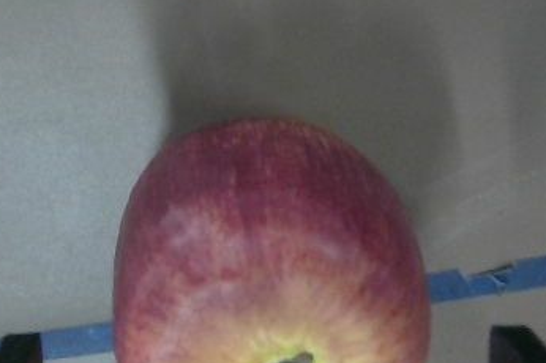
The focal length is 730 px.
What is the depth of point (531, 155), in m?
0.202
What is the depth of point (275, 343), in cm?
14.7
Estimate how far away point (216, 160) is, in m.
0.165
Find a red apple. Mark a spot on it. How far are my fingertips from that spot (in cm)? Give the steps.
Where the fingertips would meet: at (260, 346), depth: about 16.0 cm
Red apple: at (272, 291), depth: about 14.5 cm
Ahead = object depth - fingertip depth = 14.5 - 16.0 = -1.5 cm
Right of the fingertips: about 0.1 cm
Down from the fingertips: about -1.6 cm
Total distance = sqrt(ahead^2 + right^2 + down^2) = sqrt((-1.5)^2 + 0.1^2 + (-1.6)^2) = 2.2 cm
